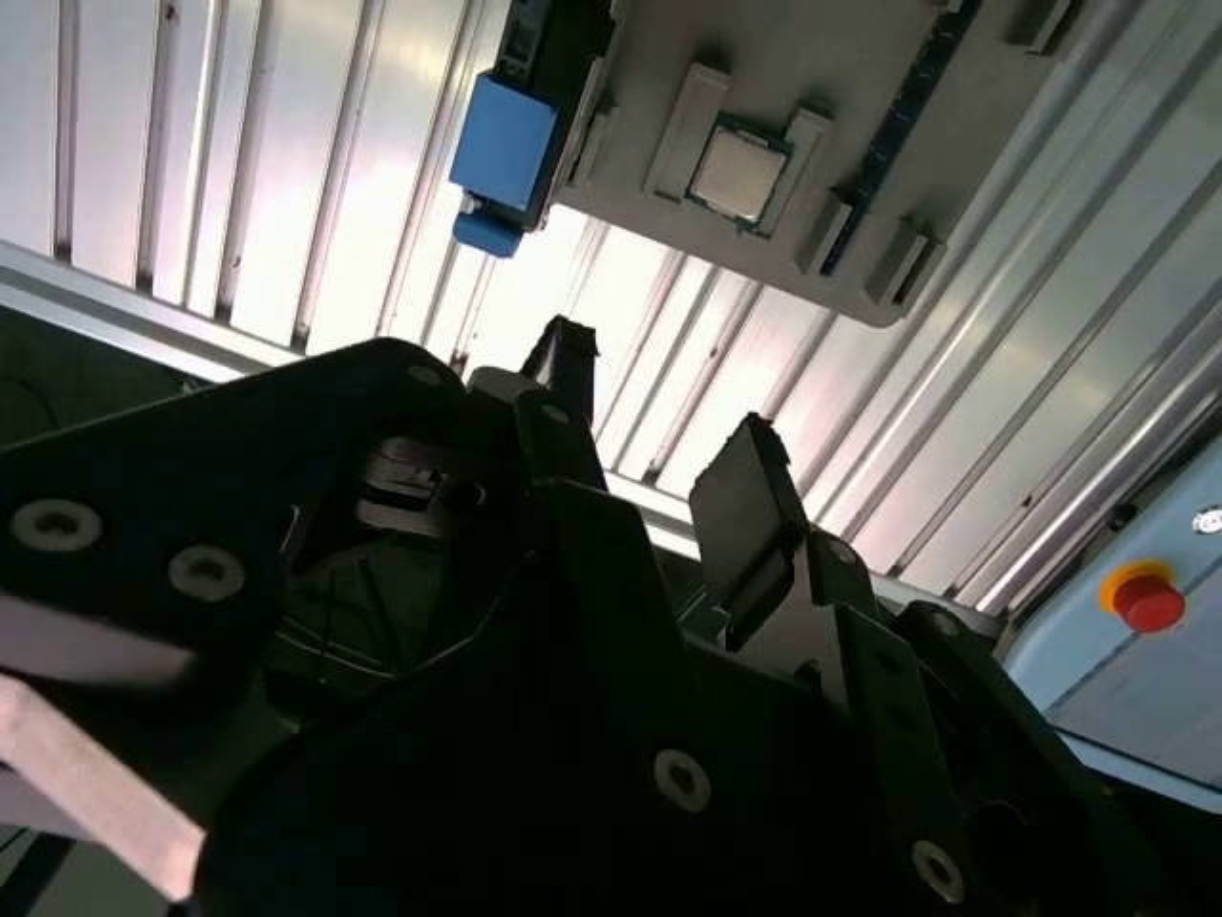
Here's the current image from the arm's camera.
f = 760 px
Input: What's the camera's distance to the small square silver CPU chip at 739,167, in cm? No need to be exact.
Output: 32 cm
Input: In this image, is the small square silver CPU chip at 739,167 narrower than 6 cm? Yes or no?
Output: yes
